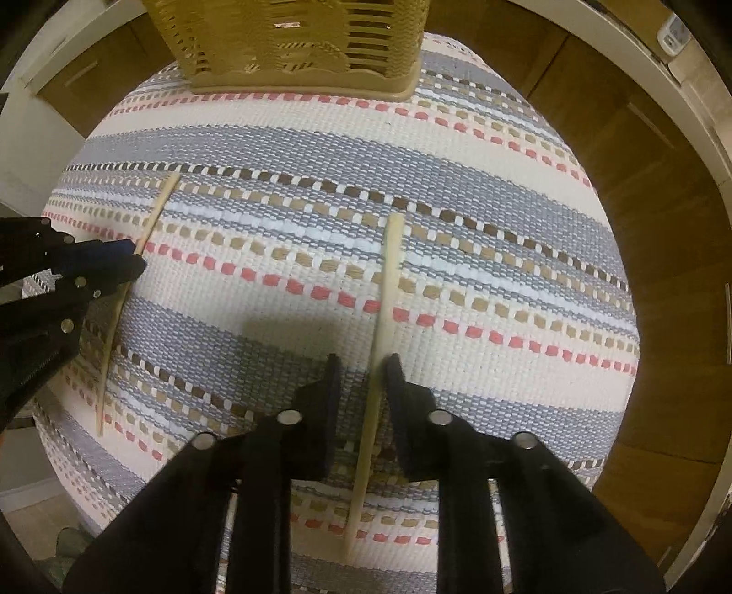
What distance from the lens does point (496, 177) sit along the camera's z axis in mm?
146

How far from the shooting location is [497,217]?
0.467 ft

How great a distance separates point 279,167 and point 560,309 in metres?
0.183

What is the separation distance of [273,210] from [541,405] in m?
0.184

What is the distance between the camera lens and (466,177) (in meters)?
0.146

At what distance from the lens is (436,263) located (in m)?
0.138

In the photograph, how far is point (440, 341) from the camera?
132mm

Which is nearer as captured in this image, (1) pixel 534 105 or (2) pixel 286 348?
(2) pixel 286 348

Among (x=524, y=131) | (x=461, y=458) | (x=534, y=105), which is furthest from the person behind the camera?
(x=534, y=105)

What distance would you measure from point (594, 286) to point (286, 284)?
0.187 metres

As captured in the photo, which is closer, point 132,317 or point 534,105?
point 132,317

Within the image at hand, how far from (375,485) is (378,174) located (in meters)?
0.166

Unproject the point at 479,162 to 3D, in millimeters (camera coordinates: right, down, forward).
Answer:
(70, -82, 148)

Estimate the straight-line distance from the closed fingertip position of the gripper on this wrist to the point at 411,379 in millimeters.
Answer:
21

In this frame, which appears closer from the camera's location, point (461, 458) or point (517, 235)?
point (461, 458)

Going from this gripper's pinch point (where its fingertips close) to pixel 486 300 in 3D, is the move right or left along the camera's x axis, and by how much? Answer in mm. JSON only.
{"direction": "right", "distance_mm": 61}

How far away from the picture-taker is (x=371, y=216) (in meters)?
0.141

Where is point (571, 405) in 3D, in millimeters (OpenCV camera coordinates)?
(125, 65, 127)

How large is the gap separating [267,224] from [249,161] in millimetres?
48

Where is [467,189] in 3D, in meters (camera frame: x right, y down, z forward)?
(0.059, -0.061, 0.145)

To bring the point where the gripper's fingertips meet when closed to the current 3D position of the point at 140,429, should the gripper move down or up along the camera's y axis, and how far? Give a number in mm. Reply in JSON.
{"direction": "down", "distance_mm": 47}

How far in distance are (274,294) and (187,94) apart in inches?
8.11

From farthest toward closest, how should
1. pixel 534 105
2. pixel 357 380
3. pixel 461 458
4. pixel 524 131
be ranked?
pixel 534 105, pixel 524 131, pixel 357 380, pixel 461 458

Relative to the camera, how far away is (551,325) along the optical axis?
0.134 metres

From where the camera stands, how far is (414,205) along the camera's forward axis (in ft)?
0.467

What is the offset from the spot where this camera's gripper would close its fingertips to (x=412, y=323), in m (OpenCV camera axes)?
(0.022, -0.024, 0.004)

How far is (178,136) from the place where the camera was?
0.151 m
